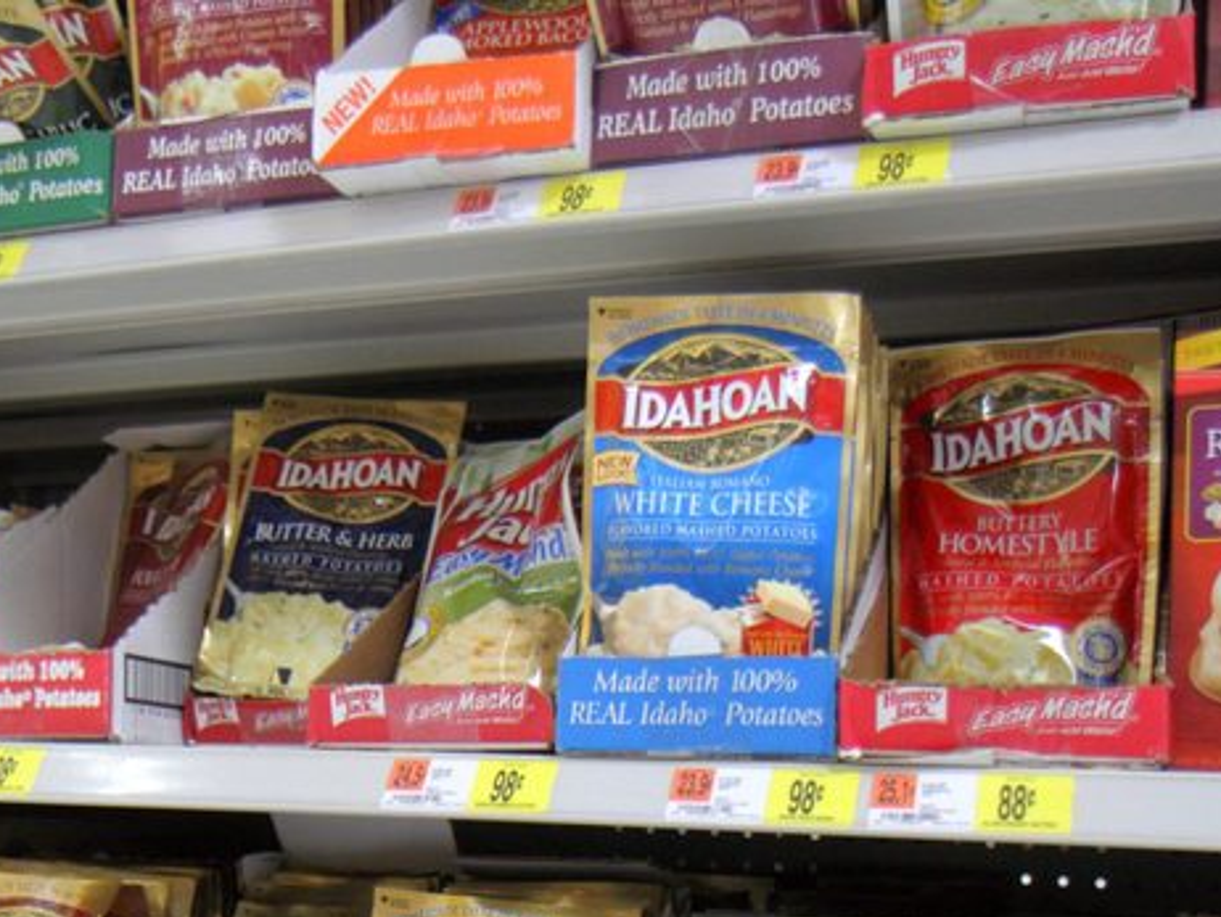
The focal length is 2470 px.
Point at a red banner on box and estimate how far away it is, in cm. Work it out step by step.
Location: (1005, 722)
Edges: (839, 717), (1169, 725)
Apparent size = √((1169 − 839)² + (725 − 717)²) = 330 px
Actual size ≈ 13.6 cm
Depth = focal length × actual size / apparent size = 2470 × 13.6 / 330 = 101.8 cm
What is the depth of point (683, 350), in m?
1.135
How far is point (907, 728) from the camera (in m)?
1.026
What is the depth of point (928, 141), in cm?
105.1
